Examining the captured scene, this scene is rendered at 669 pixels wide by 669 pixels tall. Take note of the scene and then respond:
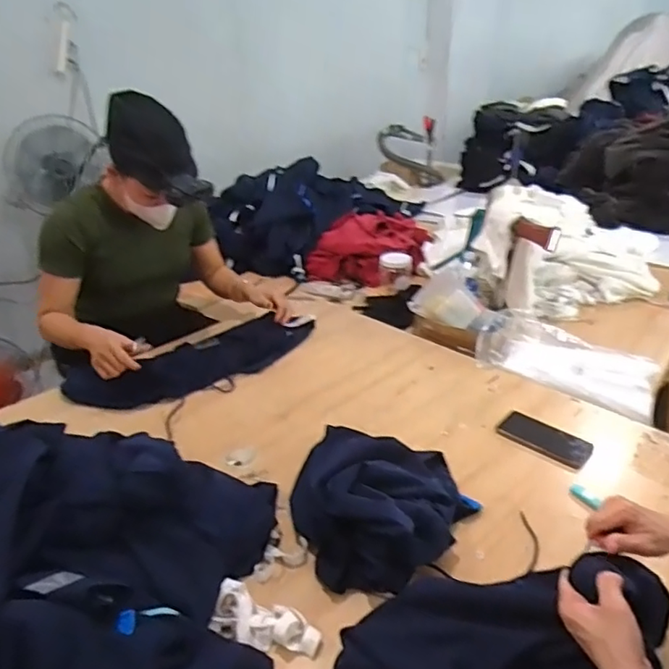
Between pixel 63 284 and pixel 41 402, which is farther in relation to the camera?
pixel 63 284

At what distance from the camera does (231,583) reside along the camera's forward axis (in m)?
0.765

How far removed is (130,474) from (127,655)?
196mm

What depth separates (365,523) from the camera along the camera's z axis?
0.759 metres

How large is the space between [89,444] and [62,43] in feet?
7.041

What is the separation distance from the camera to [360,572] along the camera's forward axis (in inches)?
29.89

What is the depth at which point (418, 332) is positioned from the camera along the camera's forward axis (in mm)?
1464

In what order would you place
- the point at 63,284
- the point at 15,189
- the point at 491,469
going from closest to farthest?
the point at 491,469 → the point at 63,284 → the point at 15,189

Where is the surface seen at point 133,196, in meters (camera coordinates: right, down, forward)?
(-0.423, -0.290, 1.186)

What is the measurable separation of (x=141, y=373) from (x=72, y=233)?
362 millimetres

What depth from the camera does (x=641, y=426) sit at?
3.576 feet

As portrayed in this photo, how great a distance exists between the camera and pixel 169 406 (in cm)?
118.8

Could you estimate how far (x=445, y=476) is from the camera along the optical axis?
0.975m

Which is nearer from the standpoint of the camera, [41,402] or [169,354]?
[41,402]

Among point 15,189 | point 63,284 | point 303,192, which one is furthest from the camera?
point 15,189

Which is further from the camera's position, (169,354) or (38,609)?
(169,354)

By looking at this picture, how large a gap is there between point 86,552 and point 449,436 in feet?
2.206

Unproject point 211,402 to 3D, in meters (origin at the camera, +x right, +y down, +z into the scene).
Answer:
(-0.260, 0.145, 1.194)

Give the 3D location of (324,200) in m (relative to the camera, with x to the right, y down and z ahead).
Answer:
(-0.037, -0.473, 1.986)

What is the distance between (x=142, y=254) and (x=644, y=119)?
226.9 centimetres

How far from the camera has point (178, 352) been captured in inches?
52.55

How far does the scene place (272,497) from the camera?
0.930 metres

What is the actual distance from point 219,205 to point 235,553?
1.450 meters
